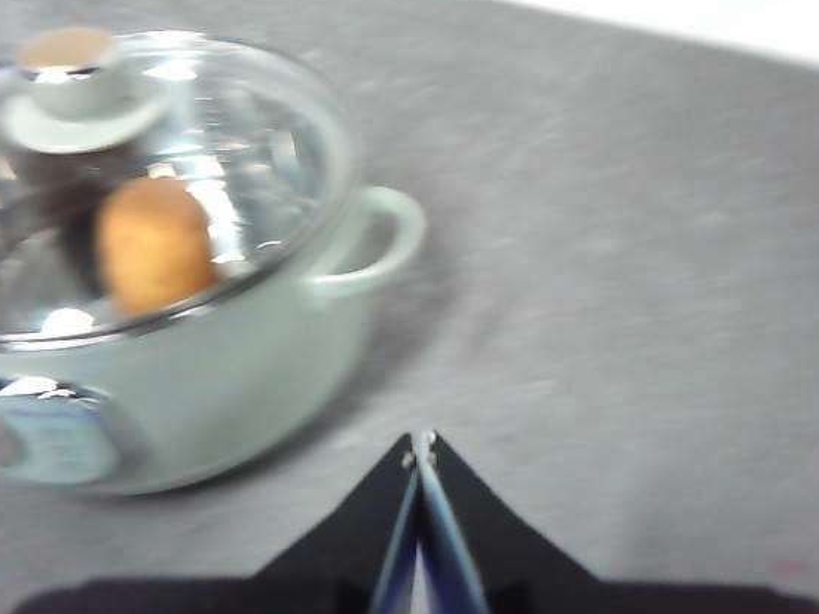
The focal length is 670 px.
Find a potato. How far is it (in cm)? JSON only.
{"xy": [153, 243], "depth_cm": 33.1}
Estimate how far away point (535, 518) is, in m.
0.35
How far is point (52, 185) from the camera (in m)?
0.39
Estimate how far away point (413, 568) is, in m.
0.12
